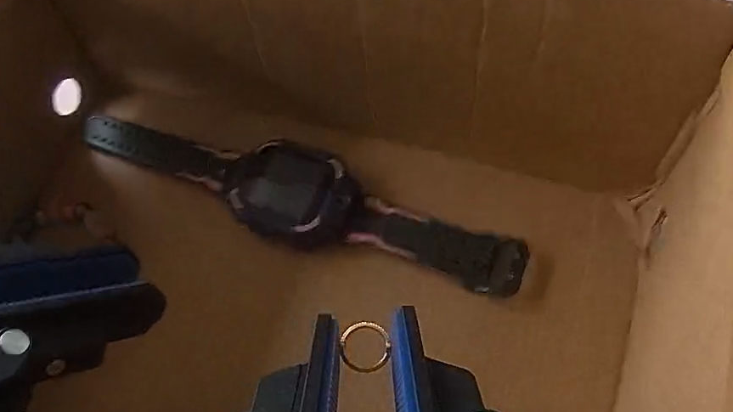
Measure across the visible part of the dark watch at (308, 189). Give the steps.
True size ≈ 4.0 cm
Edges: (289, 243), (322, 151)
Size in pixels = √((322 - 289)² + (243 - 151)²) = 98 px
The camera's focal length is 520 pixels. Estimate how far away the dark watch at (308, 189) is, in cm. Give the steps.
Distance = focal length × true size / size in pixels = 520 × 4.0 / 98 = 21.2 cm
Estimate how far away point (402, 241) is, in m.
0.201
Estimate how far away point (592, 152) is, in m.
0.186
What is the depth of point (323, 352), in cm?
10.2
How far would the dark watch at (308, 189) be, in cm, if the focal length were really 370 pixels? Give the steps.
Distance = focal length × true size / size in pixels = 370 × 4.0 / 98 = 15.1 cm
